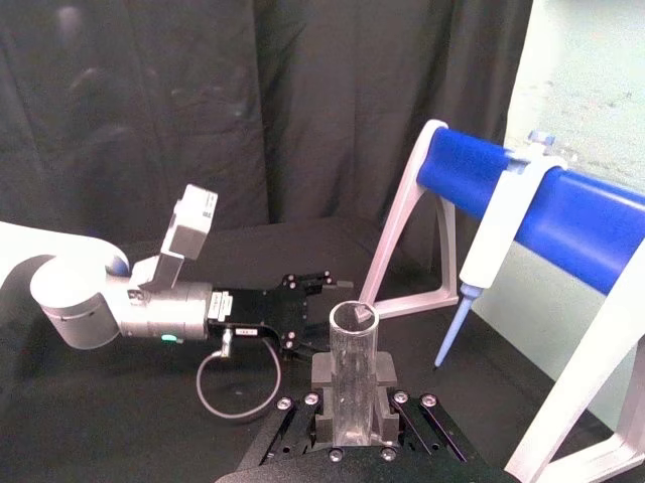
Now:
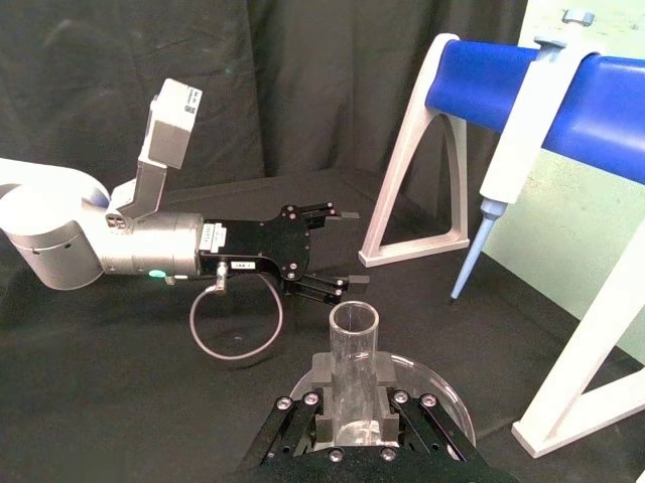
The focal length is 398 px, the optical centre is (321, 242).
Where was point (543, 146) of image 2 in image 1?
[515, 239]
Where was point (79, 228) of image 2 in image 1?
[102, 299]
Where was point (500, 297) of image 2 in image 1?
[484, 357]
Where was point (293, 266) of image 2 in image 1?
[292, 335]
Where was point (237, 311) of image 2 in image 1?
[239, 365]
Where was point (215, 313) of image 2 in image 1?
[218, 367]
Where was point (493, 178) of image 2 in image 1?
[470, 266]
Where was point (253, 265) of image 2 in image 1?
[255, 331]
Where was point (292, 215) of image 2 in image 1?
[292, 284]
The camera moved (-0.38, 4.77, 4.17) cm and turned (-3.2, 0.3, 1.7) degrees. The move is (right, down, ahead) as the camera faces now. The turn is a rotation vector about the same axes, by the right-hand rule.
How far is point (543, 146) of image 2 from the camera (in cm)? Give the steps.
In image 1: (515, 239)
Lens distortion: small
Corrected for the turn = (515, 239) rotated by (3.2, -0.3, -1.7) degrees = (512, 211)
Disparity in y = 211 - 146 = 65 px
Pixels from centre = 211 - 242 = -31 px
Depth = (focal length * move down - pixels from centre * move ahead) / disparity = (398 * 4.77 - (-31) * 4.17) / 65 = (1898.46 - (-129.27)) / 65 = 2027.73 / 65 = 31.2 cm
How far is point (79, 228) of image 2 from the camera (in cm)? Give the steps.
In image 1: (102, 299)
Lens distortion: small
Corrected for the turn = (102, 299) rotated by (3.2, -0.3, -1.7) degrees = (102, 283)
Disparity in y = 283 - 228 = 55 px
Pixels from centre = 283 - 242 = 41 px
Depth = (focal length * move down - pixels from centre * move ahead) / disparity = (398 * 4.77 - 41 * 4.17) / 55 = (1898.46 - 170.97) / 55 = 1727.49 / 55 = 31.4 cm
